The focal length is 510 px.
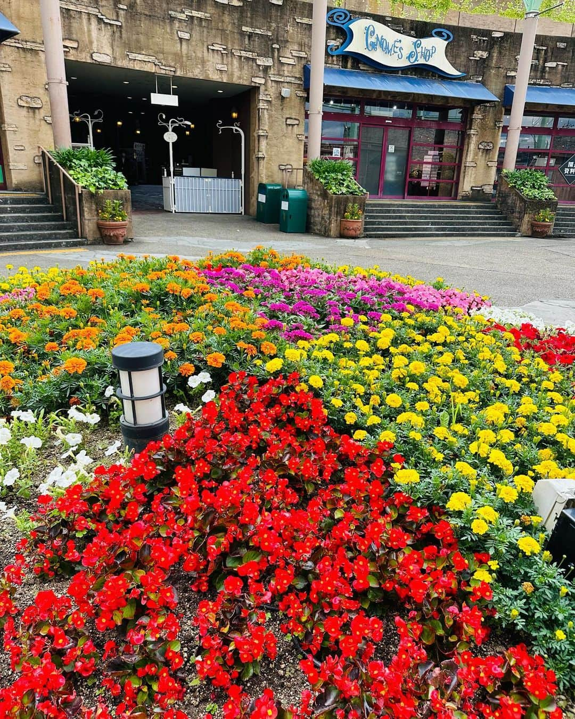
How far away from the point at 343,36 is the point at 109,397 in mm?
14496

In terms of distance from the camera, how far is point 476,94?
15180 millimetres

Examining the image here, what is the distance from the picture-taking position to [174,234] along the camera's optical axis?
11.3 meters

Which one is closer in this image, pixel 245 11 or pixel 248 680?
pixel 248 680

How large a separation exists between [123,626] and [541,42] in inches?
777

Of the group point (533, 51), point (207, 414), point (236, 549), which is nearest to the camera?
point (236, 549)

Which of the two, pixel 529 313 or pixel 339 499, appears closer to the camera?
pixel 339 499

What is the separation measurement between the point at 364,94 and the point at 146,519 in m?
15.6

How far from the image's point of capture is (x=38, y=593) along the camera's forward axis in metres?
1.90

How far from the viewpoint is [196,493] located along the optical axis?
2.23 meters

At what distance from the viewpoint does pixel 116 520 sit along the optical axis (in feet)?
7.38

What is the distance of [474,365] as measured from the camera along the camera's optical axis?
3.57 metres

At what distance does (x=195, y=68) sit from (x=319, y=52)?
3.17 metres

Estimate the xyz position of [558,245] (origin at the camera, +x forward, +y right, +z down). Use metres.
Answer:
(12.62, 6.71, -2.81)

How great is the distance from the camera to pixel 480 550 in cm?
205

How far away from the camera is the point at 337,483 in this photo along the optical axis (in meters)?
2.60

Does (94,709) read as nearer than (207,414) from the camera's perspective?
Yes

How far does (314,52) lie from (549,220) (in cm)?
772

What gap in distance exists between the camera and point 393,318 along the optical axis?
454 centimetres

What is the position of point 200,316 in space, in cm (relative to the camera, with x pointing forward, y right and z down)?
(391, -66, -33)

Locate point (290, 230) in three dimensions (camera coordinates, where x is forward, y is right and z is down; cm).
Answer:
(1260, 7, -317)

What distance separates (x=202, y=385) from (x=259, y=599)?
1.73 meters

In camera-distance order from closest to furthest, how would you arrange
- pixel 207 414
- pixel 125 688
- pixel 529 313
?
1. pixel 125 688
2. pixel 207 414
3. pixel 529 313
